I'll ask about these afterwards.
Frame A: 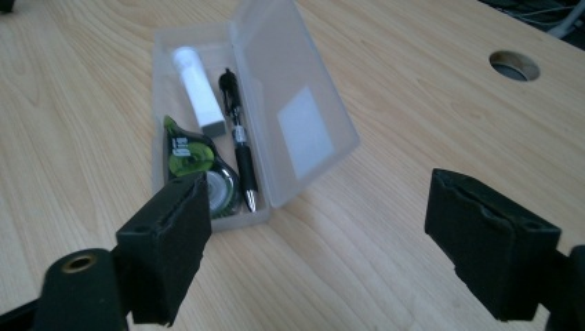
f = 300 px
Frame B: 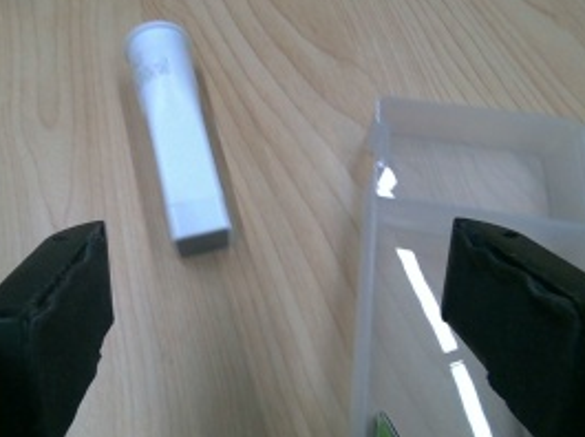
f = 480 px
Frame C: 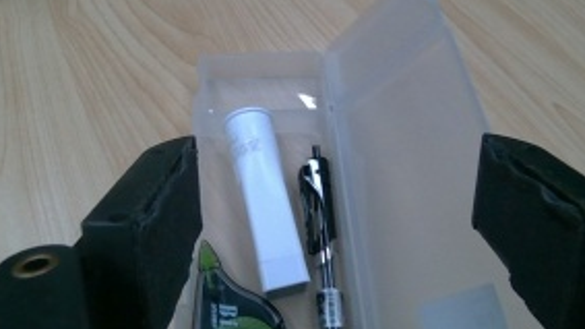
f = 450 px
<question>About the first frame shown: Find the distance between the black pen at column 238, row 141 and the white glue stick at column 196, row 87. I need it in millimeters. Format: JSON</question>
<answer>{"estimate_mm": 59}</answer>
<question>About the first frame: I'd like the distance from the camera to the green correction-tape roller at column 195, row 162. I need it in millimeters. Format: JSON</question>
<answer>{"estimate_mm": 211}</answer>
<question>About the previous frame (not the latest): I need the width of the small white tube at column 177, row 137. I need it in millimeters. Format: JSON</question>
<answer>{"estimate_mm": 19}</answer>
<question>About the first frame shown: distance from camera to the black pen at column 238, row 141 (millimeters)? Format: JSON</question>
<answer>{"estimate_mm": 226}</answer>
